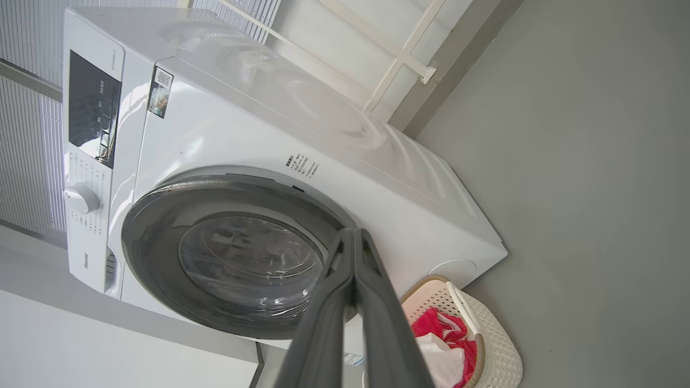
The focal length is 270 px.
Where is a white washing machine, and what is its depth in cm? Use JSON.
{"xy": [228, 162], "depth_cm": 40.7}
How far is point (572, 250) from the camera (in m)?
0.427
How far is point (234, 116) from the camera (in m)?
0.368
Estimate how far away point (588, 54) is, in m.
0.551
